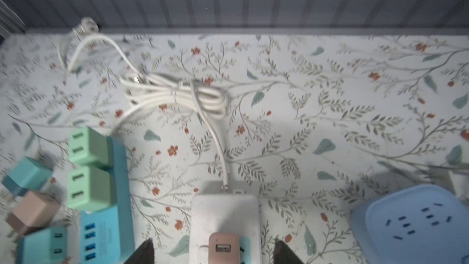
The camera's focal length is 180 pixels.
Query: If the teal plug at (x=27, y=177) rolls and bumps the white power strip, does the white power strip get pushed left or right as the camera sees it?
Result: Right
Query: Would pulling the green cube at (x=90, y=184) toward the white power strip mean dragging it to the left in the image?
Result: No
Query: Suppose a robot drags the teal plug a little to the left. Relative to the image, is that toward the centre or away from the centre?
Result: Away from the centre
